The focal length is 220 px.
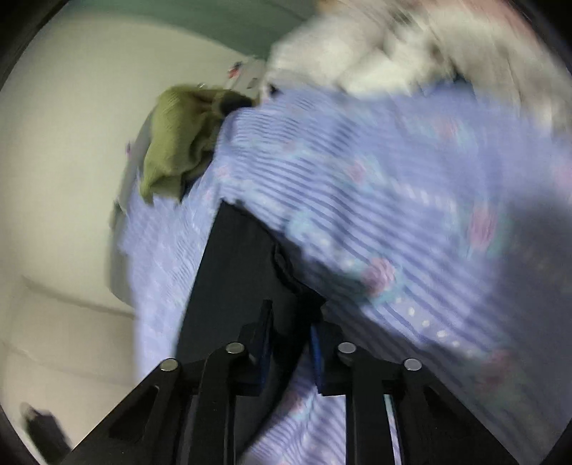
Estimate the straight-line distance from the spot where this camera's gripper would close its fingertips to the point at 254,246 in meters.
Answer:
0.063

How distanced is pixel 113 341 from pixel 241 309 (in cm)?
247.7

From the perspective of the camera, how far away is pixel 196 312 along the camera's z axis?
223mm

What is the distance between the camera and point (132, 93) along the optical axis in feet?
3.578

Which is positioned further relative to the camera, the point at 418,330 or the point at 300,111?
the point at 300,111

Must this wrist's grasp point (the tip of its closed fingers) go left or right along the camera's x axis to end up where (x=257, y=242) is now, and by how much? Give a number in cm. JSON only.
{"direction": "left", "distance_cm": 2.6}

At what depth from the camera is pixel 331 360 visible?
0.074 metres

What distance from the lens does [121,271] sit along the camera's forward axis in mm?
1518

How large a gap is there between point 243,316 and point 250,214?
0.088 meters

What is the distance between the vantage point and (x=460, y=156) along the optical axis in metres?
0.076

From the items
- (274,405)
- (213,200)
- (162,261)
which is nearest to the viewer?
(274,405)

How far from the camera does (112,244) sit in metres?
1.469

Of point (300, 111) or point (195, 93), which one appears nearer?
point (300, 111)

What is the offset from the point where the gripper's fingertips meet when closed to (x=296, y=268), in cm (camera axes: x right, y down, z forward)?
(0.4, -2.3, 0.7)

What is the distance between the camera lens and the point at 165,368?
0.062 metres

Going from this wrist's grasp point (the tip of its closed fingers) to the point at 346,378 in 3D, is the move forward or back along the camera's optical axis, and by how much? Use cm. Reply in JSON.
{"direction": "back", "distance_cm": 6.4}

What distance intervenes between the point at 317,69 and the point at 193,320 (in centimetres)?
34.8

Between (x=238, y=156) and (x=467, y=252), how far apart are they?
24.6 centimetres

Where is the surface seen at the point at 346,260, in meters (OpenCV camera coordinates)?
(0.030, 0.007, 0.111)

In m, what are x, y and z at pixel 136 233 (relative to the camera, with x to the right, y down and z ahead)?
(-0.975, -0.084, 1.175)

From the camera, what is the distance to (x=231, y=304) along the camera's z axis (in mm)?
180

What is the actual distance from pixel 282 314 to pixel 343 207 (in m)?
0.071

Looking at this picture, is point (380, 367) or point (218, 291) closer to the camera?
point (380, 367)

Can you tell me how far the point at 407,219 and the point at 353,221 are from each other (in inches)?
1.18

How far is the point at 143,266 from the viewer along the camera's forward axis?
1.119 m

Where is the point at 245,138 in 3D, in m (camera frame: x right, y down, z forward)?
(-0.054, -0.135, 0.249)

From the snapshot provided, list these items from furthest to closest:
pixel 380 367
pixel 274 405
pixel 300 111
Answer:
1. pixel 300 111
2. pixel 274 405
3. pixel 380 367
